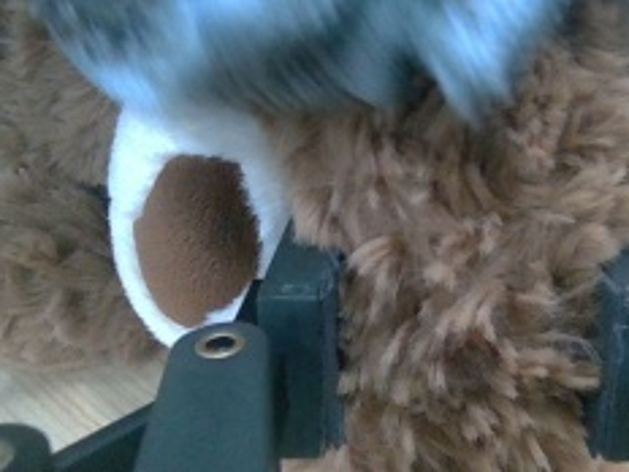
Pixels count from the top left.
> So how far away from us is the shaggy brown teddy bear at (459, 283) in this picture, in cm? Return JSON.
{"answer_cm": 7.8}
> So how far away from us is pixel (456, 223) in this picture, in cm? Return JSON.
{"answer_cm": 7.9}
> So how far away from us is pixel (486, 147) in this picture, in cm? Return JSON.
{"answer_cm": 7.8}
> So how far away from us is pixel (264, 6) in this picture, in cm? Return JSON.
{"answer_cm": 8.8}
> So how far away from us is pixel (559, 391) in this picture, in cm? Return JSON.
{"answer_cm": 7.8}
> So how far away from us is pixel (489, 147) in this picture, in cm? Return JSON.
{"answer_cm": 7.8}
